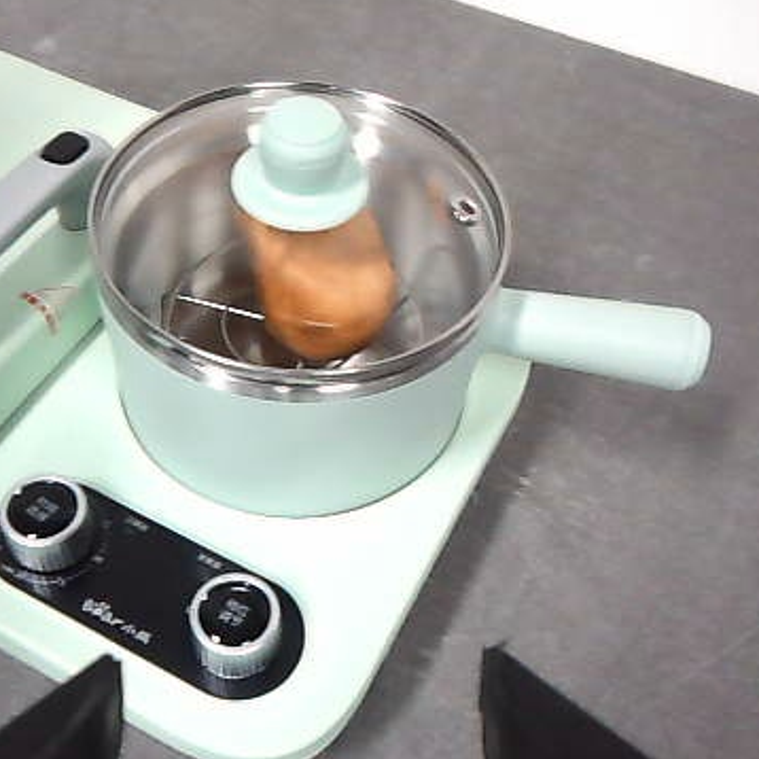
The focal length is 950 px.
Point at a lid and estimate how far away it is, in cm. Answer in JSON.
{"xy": [304, 236], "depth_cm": 34.8}
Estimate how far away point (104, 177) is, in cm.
35.7
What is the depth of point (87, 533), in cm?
36.5
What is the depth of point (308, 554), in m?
0.379
